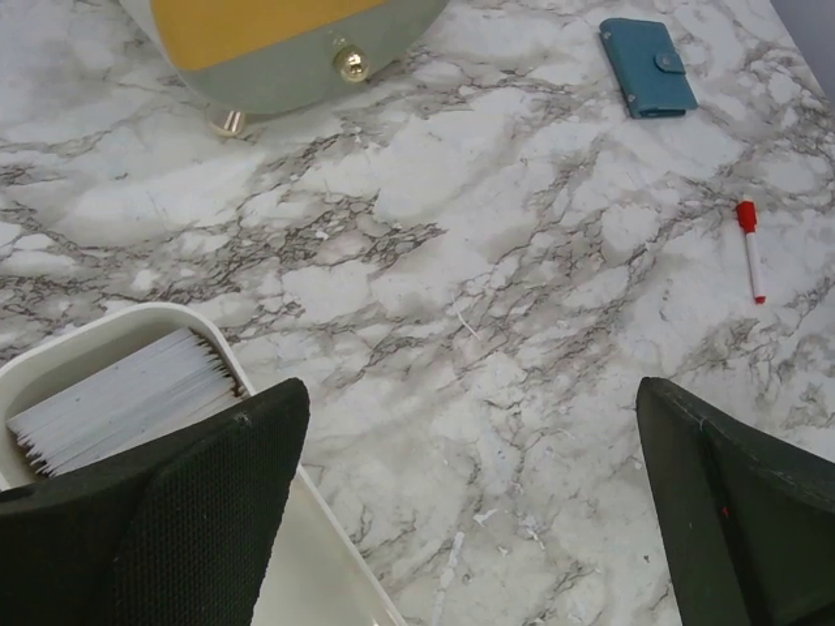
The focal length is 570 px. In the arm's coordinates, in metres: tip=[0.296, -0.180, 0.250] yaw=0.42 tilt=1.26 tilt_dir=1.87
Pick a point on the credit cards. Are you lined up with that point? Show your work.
Credit cards: at (124, 393)
Spot straight below the gripper: (348, 475)
Gap right in the image ≈ -0.118 m
Gap up in the image ≈ 0.030 m
Image right, in the arm's axes = (cos(yaw), sin(yaw)) = (cos(0.42), sin(0.42)) = (0.913, 0.408)
Image up, in the arm's axes = (-sin(yaw), cos(yaw)) = (-0.408, 0.913)
Move = gap right × image right + gap up × image up = -0.118 × (0.913, 0.408) + 0.030 × (-0.408, 0.913) = (-0.120, -0.021) m
Target = tip + move = (0.296, -0.180) + (-0.120, -0.021) = (0.176, -0.201) m
Length of the move = √((-0.120)² + (-0.021)²) = 0.122 m
Lined up (within 0.02 m)? 0.122 ≥ 0.02, so no
